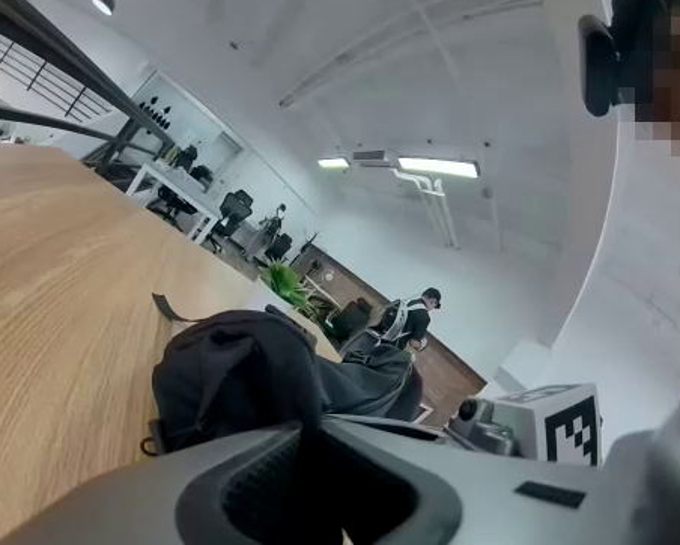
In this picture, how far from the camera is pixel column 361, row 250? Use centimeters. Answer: 471.8
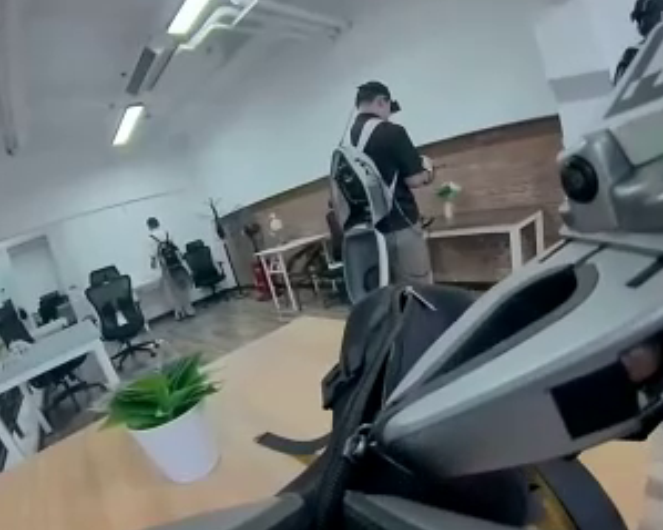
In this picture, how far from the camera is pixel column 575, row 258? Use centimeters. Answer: 10.9
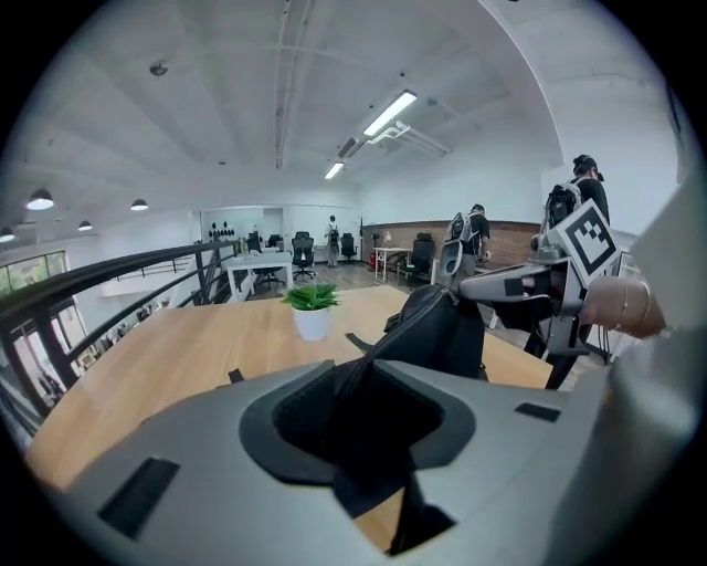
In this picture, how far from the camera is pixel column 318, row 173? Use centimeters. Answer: 506.6
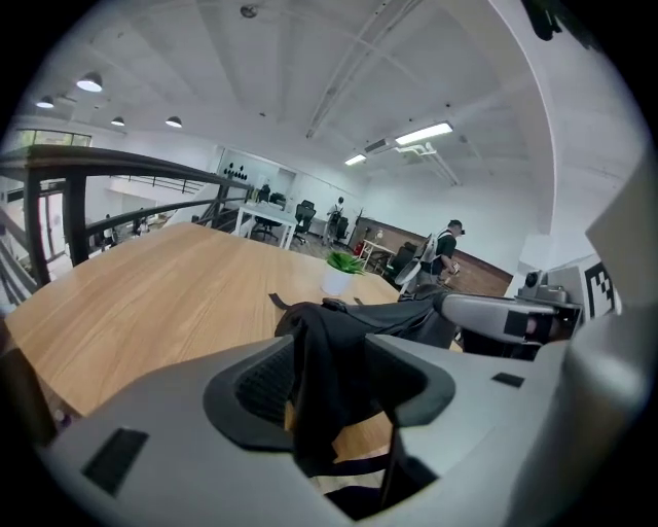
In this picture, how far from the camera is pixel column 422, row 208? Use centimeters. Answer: 333.7
